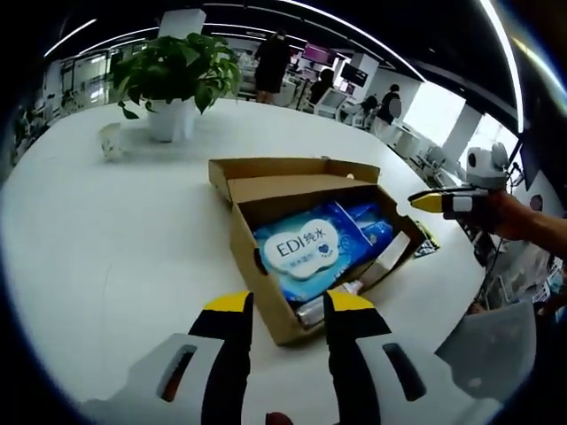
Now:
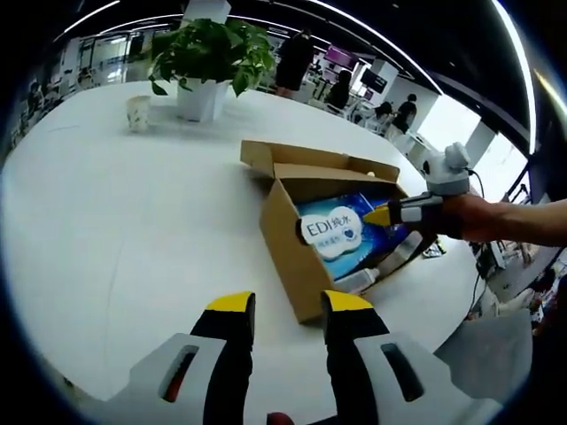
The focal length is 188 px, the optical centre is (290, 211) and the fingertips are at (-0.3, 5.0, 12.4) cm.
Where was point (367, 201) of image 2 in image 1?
[343, 210]
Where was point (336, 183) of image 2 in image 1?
[305, 197]
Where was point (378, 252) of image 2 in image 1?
[358, 265]
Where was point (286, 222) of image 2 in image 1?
[247, 249]
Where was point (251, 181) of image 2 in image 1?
[220, 201]
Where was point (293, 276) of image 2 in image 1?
[263, 302]
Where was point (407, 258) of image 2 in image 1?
[392, 266]
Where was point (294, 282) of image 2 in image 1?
[264, 307]
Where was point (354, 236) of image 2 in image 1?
[330, 251]
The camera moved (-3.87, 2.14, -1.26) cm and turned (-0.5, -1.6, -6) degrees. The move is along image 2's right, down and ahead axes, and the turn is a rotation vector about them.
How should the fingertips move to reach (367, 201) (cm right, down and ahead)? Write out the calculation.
In image 1: (343, 210)
Lens distortion: too large to triangulate
Depth ≈ 30.6 cm
Right of the camera ≈ 13.3 cm
Down from the camera ≈ -1.8 cm
From the fingertips = (right, down, depth) − fingertips = (13.3, -1.8, 30.6) − (-0.3, 5.0, 12.4) = (13.6, -6.8, 18.2) cm
Between the fingers? no
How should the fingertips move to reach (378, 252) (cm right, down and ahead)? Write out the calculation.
In image 1: (358, 265)
Lens distortion: too large to triangulate
Depth ≈ 26.8 cm
Right of the camera ≈ 13.9 cm
Down from the camera ≈ 6.5 cm
From the fingertips = (right, down, depth) − fingertips = (13.9, 6.5, 26.8) − (-0.3, 5.0, 12.4) = (14.2, 1.5, 14.4) cm
Between the fingers? no
